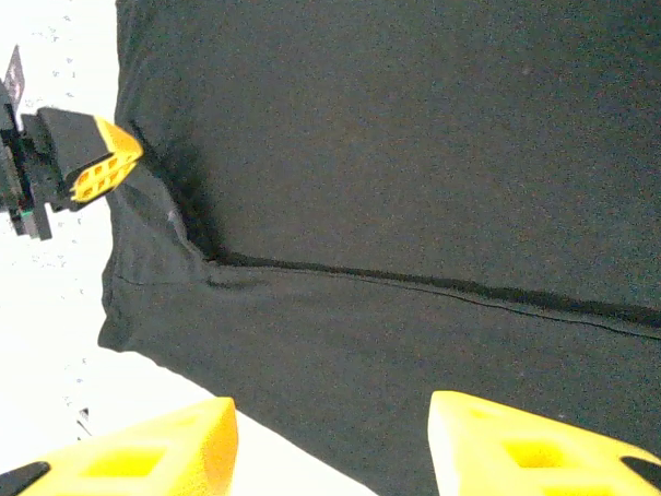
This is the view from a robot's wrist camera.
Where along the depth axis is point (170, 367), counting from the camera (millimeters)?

439 millimeters.

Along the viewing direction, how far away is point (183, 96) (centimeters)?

I'd say 40 centimeters.

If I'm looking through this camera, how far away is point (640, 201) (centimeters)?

16 centimeters.

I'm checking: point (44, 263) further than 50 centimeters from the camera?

Yep

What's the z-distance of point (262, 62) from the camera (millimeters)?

About 312 millimeters from the camera.

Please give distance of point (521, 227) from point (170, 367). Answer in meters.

That's roughly 0.38 meters.

